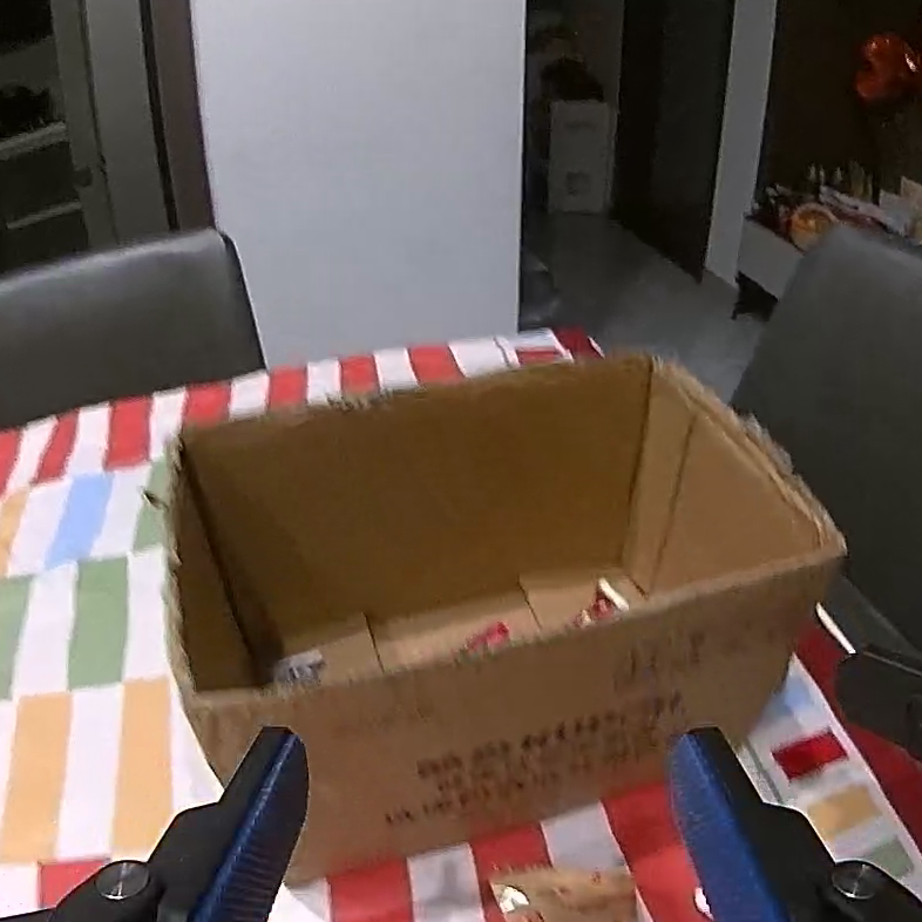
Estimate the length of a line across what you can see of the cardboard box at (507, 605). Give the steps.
True size ≈ 19.5 cm
Endpoints: (467, 382), (546, 816)
Size in the image = √((546 − 467)² + (816 − 382)²) = 441 px
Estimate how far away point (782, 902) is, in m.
0.073
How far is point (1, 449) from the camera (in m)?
0.549
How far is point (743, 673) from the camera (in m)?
0.273
